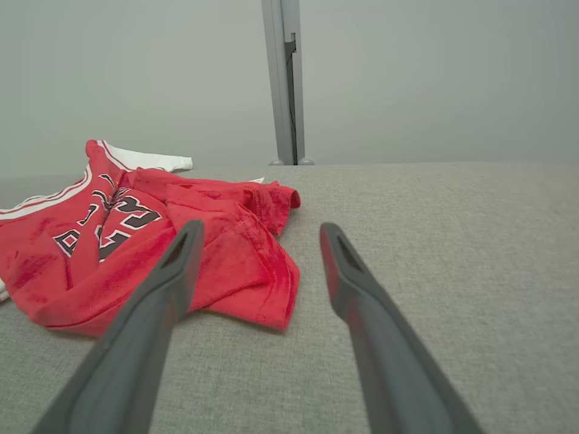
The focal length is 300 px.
<question>What is the distance between the camera and point <506, 266>?</question>
<answer>About 21.8 centimetres.</answer>
<question>What is the distance between the camera and point <572, 393>?</question>
<answer>About 14.8 centimetres.</answer>
<question>What is the distance between the camera and point <236, 74>?</question>
<answer>About 59.1 centimetres.</answer>
